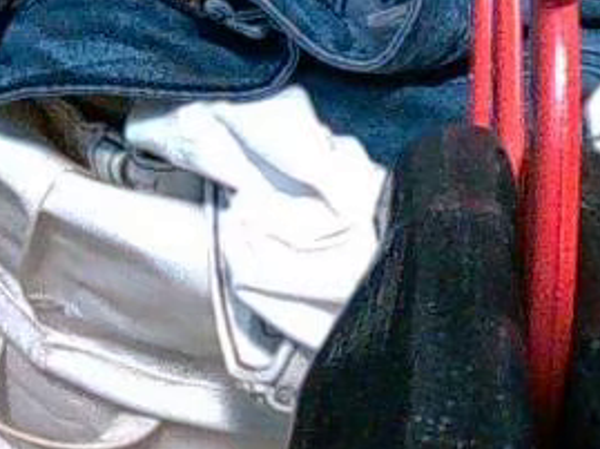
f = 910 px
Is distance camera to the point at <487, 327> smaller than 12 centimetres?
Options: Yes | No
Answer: Yes
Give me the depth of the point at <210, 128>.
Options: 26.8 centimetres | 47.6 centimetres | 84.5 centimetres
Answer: 26.8 centimetres
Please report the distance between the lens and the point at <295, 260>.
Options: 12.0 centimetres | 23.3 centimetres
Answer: 23.3 centimetres
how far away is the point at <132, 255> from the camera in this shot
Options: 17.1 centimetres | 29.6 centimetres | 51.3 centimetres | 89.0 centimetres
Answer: 29.6 centimetres
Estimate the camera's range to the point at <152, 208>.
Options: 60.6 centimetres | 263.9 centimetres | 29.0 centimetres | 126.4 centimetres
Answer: 29.0 centimetres
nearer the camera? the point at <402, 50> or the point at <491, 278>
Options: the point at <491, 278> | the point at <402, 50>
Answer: the point at <491, 278>
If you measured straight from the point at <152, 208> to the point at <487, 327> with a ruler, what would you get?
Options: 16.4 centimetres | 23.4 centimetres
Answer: 23.4 centimetres
